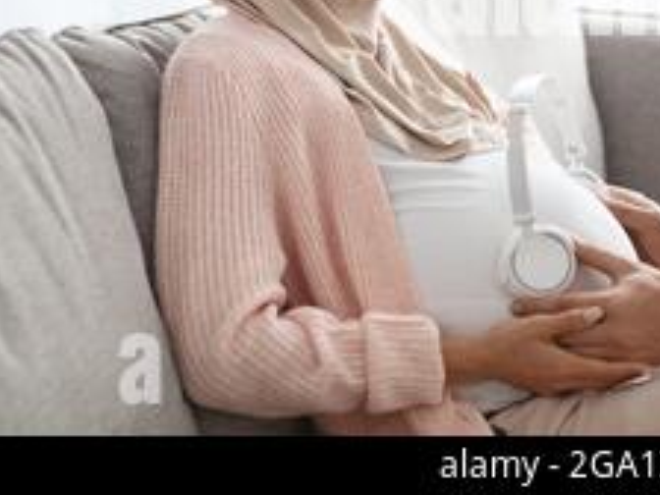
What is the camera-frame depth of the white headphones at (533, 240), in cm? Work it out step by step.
Edge pixels: (513, 84), (548, 295)
True span across the view ≈ 18.7 cm
Apparent span = √((548 - 513)² + (295 - 84)²) = 214 px
Focal length ≈ 1740 px
Depth = focal length · true span / apparent span = 1740 · 18.7 / 214 = 152.0 cm
